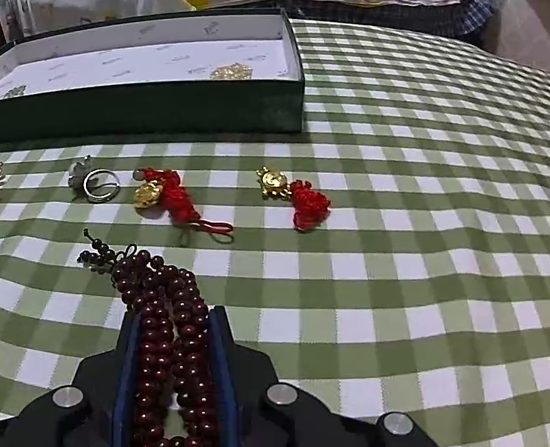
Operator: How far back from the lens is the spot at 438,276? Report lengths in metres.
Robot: About 0.157 m.
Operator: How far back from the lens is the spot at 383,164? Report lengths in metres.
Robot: About 0.216 m.
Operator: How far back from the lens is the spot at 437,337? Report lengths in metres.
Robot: About 0.134 m.
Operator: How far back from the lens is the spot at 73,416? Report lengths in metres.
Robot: About 0.061 m.
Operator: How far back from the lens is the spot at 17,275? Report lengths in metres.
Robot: About 0.141 m.
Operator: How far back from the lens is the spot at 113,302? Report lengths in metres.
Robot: About 0.139 m.
